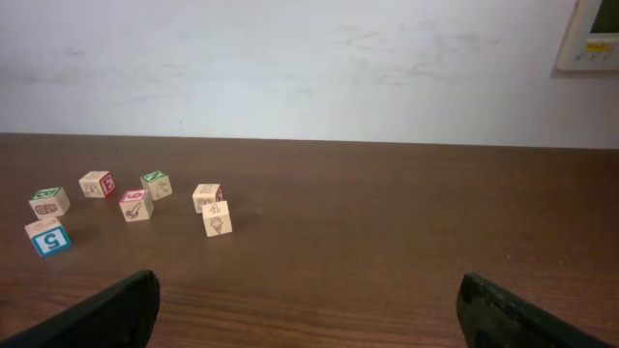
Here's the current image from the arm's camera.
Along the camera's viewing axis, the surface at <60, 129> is 69.9cm out.
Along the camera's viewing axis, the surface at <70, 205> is 44.8cm out.
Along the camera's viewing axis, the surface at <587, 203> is 43.1cm out.
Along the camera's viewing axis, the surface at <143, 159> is 57.7cm out.
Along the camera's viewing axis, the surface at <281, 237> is 38.1cm out.
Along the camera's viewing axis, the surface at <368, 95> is 58.5cm out.
